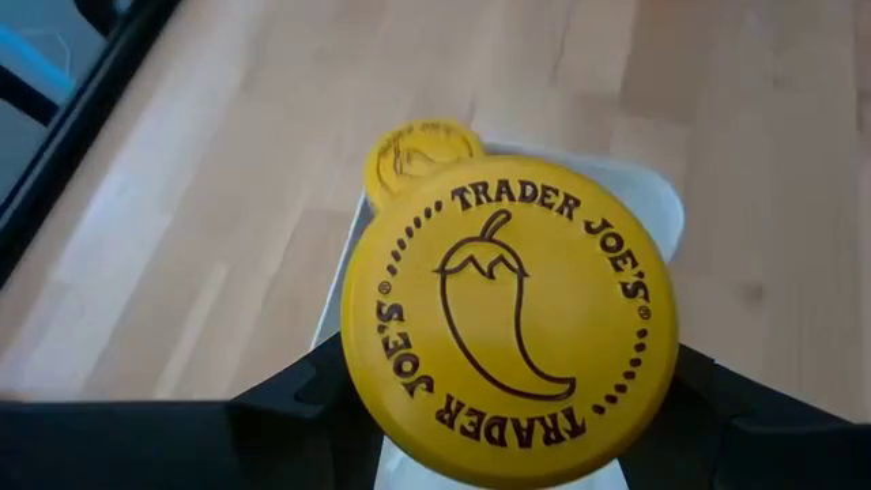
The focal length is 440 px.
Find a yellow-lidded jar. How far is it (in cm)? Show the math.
Location: (509, 321)
Opposite edges: (342, 321), (675, 321)
Apparent span = 675 - 342 = 333 px
Actual span ≈ 4.7 cm
Distance from the camera = focal length × actual span / apparent span = 440 × 4.7 / 333 = 6.2 cm
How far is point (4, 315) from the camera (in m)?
0.29
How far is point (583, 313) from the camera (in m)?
0.06
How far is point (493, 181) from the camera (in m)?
0.07
